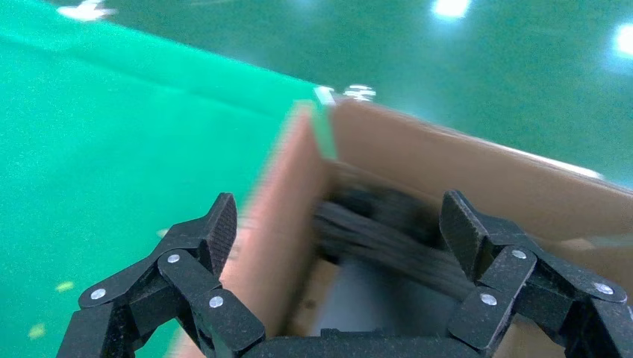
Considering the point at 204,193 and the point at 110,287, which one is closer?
the point at 110,287

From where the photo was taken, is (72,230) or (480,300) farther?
(72,230)

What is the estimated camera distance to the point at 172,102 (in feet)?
1.490

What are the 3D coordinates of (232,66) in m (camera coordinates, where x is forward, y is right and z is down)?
(0.451, -0.120, -0.161)

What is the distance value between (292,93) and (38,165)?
383mm

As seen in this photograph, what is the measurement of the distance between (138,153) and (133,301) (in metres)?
0.411

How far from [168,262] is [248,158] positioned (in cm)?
32.7

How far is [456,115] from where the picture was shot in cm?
38.5

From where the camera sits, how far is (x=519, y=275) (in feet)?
0.295

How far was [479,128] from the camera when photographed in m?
0.377

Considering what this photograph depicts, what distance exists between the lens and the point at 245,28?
1.519ft

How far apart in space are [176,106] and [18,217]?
0.271 m

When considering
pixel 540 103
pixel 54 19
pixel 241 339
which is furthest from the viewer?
pixel 54 19

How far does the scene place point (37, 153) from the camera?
18.52 inches

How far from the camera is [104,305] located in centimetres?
8.3

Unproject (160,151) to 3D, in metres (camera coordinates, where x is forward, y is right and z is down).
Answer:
(0.439, -0.215, -0.043)

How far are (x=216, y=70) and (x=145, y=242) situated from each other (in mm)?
249

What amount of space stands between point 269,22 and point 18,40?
1.400ft

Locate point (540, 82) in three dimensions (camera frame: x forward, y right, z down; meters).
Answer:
(0.378, 0.261, -0.118)

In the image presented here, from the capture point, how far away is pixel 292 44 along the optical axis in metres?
0.445

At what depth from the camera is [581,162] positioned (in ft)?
1.151

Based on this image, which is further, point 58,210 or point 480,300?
point 58,210

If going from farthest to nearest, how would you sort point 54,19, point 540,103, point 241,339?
1. point 54,19
2. point 540,103
3. point 241,339
